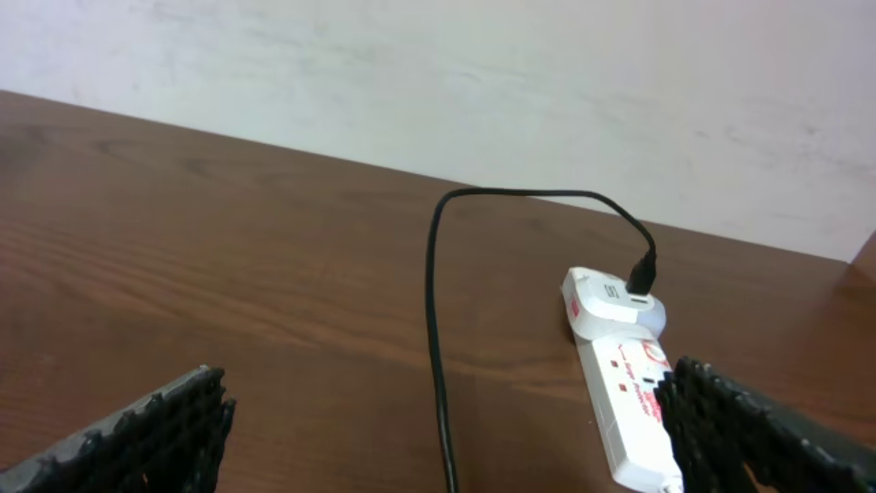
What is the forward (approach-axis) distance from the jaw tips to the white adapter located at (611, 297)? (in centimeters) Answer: I'd say 22.2 cm.
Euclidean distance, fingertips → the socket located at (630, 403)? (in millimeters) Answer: I estimate 249 mm.
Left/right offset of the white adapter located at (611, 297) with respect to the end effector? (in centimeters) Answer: Just about 13.5 cm right.
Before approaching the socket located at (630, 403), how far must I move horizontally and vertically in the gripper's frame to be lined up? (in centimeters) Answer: It's 13.0 cm right and 14.7 cm down in the gripper's frame.
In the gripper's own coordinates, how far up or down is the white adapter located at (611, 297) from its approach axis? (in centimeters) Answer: Move 10.8 cm down.
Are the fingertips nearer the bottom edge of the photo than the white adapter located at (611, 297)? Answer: Yes.
